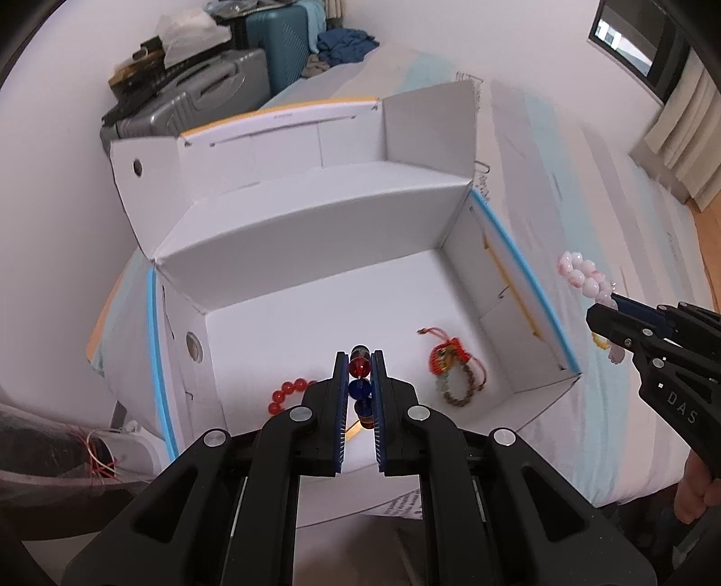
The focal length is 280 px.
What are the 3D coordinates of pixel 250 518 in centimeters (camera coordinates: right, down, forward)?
(-2.1, 4.4, 3.9)

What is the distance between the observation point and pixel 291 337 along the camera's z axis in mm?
301

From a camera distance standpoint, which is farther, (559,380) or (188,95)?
(188,95)

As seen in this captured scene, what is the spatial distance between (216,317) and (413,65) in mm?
1003

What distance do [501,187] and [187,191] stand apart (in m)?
0.570

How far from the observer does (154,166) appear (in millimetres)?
228

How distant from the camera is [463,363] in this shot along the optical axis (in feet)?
0.982

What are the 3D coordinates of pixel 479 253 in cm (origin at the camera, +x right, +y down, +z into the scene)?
(13.8, -4.9, 29.1)

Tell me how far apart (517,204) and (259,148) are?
1.547ft

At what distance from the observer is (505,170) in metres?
0.506

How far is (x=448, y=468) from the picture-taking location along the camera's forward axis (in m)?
0.054

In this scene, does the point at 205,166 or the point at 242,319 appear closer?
the point at 242,319

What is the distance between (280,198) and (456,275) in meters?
0.238

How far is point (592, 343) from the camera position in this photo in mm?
327

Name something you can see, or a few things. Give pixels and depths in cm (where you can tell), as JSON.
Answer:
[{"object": "open white cardboard box", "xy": [316, 235], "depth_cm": 26.2}, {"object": "multicoloured bead bracelet", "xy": [359, 368]}, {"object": "red bead bracelet", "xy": [289, 392]}]

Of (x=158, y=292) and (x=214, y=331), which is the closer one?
(x=158, y=292)

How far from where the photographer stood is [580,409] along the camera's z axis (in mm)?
281

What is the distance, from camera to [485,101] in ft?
2.179
